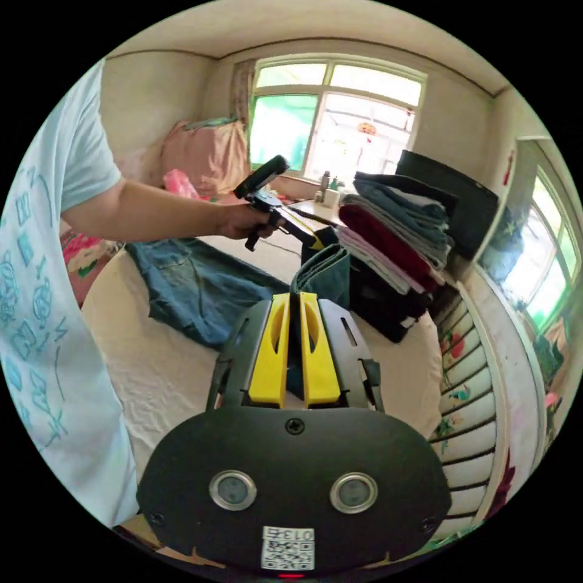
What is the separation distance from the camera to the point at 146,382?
0.853 feet

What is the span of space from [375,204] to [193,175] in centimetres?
208.8

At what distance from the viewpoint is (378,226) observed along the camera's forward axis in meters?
0.441

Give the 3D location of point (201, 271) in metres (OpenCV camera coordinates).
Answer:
(-0.289, -0.082, 0.513)

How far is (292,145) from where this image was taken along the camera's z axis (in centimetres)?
158.1

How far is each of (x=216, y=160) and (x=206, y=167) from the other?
0.460 ft

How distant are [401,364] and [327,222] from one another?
3.334ft

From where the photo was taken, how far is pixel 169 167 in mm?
1501

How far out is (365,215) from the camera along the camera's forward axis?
0.455 m

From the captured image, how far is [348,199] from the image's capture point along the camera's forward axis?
1.599 feet

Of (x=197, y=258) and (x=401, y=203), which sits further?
(x=197, y=258)

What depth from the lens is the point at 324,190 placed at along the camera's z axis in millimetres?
1463

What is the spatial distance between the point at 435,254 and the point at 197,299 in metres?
0.692

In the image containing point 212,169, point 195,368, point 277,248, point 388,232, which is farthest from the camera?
point 212,169

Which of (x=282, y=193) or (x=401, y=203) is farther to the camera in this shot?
(x=282, y=193)

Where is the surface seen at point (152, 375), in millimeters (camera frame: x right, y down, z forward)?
(-300, 172, 278)

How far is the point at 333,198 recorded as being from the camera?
1.395m

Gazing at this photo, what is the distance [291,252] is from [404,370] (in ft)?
2.043

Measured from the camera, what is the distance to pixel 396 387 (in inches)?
14.56

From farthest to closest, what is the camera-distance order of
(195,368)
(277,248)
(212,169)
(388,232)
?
(212,169), (277,248), (388,232), (195,368)

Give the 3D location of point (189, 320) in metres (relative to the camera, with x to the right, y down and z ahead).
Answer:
(-0.238, 0.058, 0.361)

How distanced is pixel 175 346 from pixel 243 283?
0.262 metres
